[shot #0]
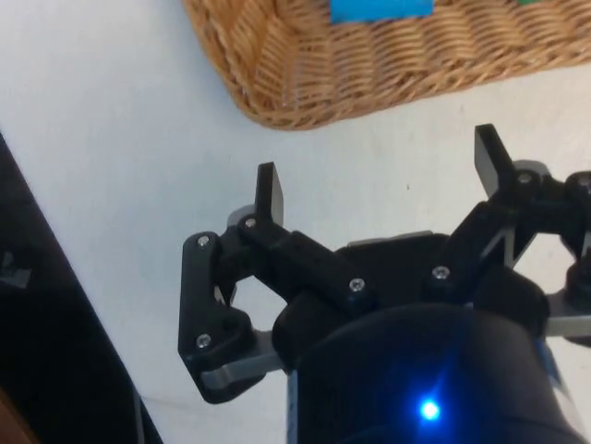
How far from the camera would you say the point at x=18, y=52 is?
Its depth is about 0.374 metres.
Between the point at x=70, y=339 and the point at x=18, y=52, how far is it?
About 1.322 metres, straight-line.
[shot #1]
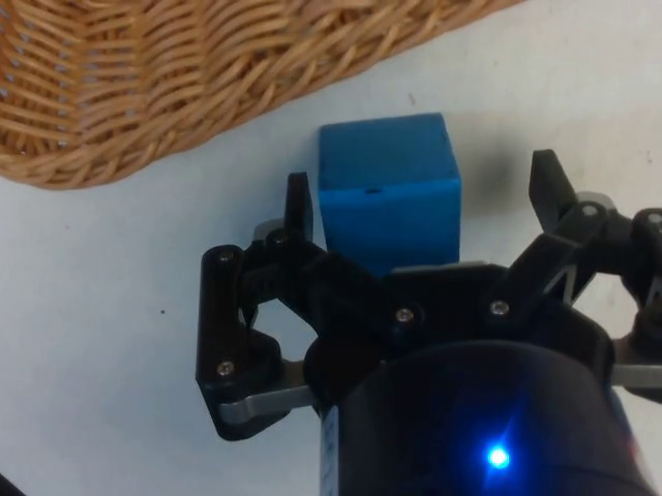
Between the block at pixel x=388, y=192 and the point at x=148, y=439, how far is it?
My estimate is 0.274 metres.
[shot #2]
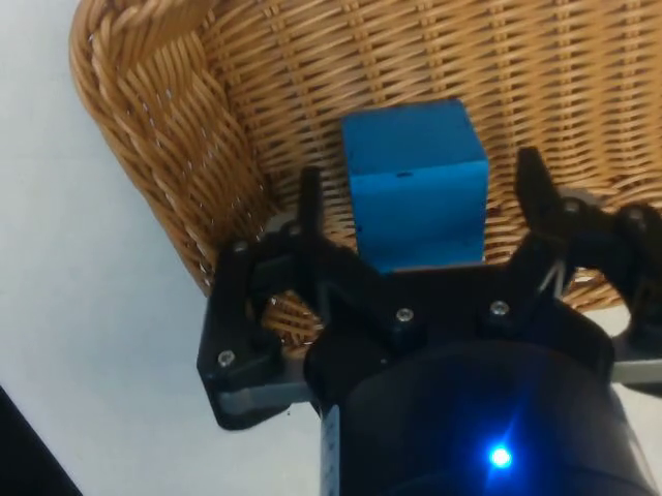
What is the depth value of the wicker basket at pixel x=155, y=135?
Looks like 0.228 metres.
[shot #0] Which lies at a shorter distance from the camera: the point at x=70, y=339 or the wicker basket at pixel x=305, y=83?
The wicker basket at pixel x=305, y=83 is the nearer one.
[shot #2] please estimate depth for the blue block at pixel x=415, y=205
0.237 metres, roughly.
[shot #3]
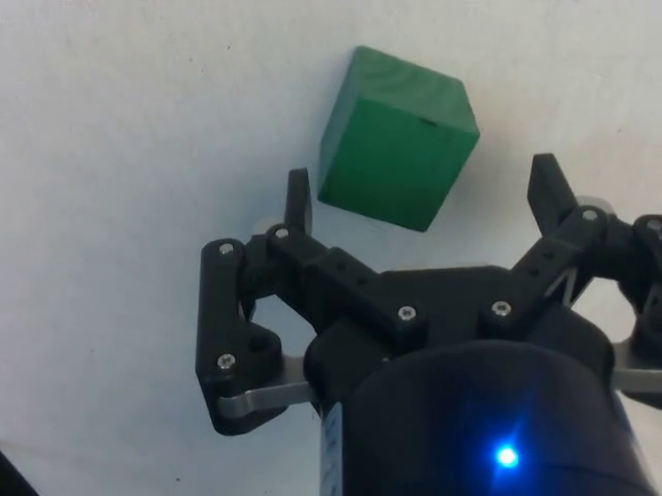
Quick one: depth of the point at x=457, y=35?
The camera is 0.259 metres from the point at x=457, y=35.
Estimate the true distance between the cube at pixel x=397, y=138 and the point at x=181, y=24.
That's roughly 0.106 metres.
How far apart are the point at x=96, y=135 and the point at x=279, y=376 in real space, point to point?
approx 0.195 metres
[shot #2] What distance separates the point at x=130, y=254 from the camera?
0.342 metres, roughly.
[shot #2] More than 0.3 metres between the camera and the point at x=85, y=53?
no
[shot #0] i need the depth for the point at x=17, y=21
Maybe 0.361 metres.
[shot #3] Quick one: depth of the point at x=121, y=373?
0.405 metres.
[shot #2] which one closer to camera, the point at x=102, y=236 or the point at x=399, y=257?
the point at x=399, y=257
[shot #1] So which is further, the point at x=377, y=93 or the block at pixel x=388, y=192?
I think the point at x=377, y=93.
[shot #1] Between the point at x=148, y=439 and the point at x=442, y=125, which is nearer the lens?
The point at x=442, y=125 sits closer.
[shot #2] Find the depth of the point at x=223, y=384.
0.143 metres, roughly.
